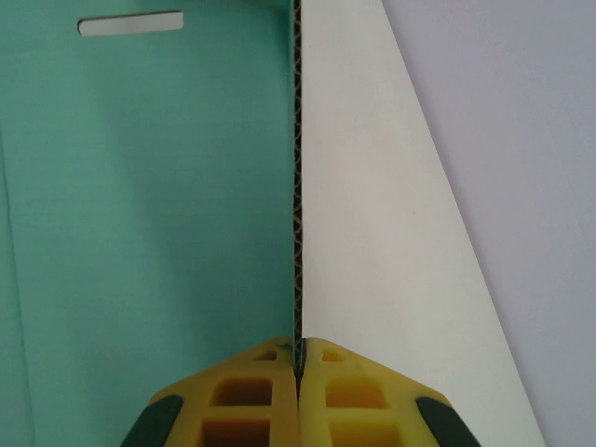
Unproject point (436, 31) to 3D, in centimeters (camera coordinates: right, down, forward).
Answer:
(16.6, -23.3, 43.8)

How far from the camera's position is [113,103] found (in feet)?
0.534

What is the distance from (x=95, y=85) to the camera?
16.1 centimetres

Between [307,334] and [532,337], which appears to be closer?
[307,334]

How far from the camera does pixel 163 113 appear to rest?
0.555 feet

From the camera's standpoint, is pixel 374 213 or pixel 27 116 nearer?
pixel 27 116

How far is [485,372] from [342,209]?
0.889 ft

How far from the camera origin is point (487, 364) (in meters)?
0.419

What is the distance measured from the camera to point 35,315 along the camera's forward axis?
14.7cm

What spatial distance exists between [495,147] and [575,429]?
1.210 feet

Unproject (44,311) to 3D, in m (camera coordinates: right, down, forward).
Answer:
(-0.104, 0.036, 0.147)

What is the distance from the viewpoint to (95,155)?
158 millimetres

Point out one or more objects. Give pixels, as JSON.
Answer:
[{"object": "paper box", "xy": [149, 187]}]

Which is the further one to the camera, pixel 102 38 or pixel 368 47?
pixel 368 47

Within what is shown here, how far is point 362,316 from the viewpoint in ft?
0.982

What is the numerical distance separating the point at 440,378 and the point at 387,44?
15.22 inches

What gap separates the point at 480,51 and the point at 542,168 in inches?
5.83

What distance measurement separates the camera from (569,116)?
367mm
